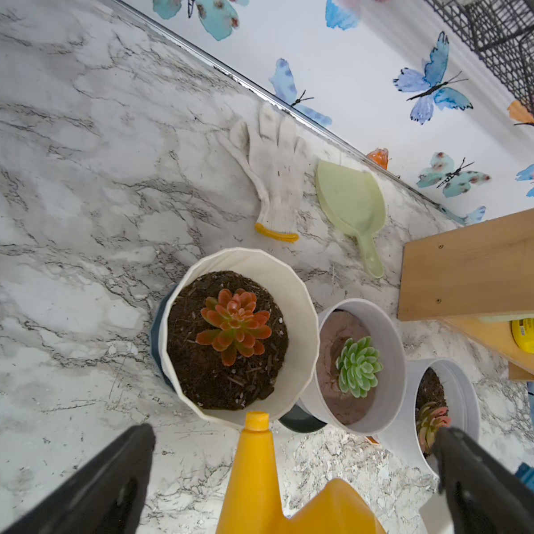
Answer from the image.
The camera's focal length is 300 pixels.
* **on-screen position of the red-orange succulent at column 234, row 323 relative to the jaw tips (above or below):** above
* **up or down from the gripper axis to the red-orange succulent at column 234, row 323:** down
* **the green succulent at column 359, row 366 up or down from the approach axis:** down
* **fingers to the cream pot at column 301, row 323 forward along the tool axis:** 18.5 centimetres
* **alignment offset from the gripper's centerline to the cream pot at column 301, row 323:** right: 0.8 centimetres, down: 9.2 centimetres
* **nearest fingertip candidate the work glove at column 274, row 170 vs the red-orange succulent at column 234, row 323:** the red-orange succulent
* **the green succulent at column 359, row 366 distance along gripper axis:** 17.8 centimetres
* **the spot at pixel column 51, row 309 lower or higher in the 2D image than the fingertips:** higher
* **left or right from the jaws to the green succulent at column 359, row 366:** right
